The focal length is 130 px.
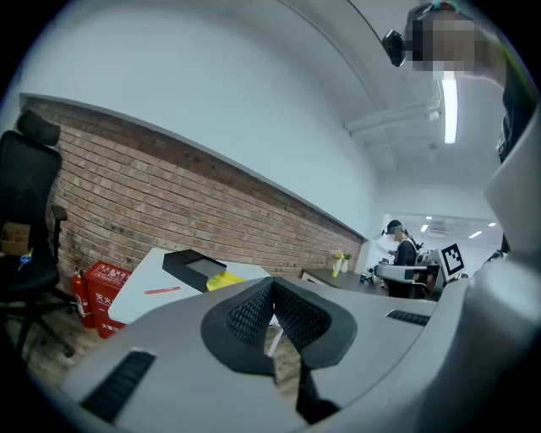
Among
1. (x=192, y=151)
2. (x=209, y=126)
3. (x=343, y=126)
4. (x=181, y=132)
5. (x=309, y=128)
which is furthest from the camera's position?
(x=343, y=126)

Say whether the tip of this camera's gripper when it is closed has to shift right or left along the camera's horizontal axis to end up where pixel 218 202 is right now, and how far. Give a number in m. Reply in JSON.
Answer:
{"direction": "left", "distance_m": 0.361}

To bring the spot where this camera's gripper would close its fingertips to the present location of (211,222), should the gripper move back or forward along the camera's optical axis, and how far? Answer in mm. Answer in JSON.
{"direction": "forward", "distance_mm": 710}

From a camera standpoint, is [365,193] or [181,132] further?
[365,193]

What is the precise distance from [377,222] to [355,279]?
1660mm

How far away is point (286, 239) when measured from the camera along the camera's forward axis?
3.878 feet

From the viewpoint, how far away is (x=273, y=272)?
113.5cm

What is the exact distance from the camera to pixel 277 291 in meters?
0.099

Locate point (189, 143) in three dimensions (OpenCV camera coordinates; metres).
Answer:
(-0.479, -0.430, 0.628)

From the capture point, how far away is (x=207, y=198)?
791 mm

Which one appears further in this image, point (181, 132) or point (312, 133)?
point (312, 133)

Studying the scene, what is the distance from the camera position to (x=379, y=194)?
2320 millimetres

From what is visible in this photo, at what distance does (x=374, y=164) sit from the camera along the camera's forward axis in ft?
7.271

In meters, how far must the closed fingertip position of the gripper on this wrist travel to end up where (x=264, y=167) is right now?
0.830

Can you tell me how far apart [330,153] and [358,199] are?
967mm

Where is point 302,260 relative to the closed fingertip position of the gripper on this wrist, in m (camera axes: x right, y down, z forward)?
(0.340, 0.444, 1.221)

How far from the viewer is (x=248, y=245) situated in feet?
3.220

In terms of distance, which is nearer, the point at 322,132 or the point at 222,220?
the point at 222,220

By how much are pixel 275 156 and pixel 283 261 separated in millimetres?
932

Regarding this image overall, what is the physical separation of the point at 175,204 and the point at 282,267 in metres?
1.043

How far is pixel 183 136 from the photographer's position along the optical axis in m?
0.558

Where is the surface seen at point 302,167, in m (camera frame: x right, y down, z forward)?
(0.271, -0.406, 1.034)

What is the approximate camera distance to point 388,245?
11.041 ft

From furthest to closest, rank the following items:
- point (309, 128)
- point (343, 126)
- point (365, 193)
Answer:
point (365, 193), point (343, 126), point (309, 128)

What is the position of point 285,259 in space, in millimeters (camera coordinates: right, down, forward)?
(145, 425, 1197)

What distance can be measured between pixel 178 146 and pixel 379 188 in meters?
3.498

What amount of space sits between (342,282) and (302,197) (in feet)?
3.134
